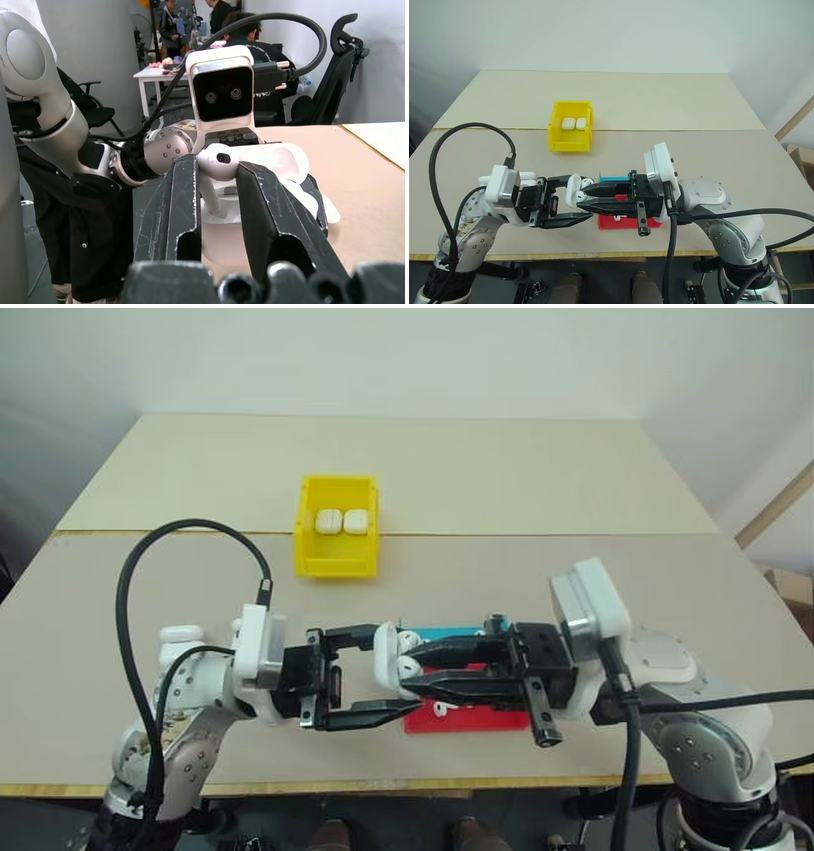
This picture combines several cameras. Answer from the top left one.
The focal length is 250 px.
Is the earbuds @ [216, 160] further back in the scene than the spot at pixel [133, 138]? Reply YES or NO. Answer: NO.
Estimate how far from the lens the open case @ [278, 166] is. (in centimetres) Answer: It's about 11.4cm away.
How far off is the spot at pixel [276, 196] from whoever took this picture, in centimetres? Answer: That's 6.9cm.
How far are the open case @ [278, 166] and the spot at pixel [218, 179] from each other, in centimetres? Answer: Looks like 3.3cm.
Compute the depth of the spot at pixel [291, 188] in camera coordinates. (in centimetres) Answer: Close to 10.9cm.
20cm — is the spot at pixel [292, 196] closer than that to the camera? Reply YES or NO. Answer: YES.
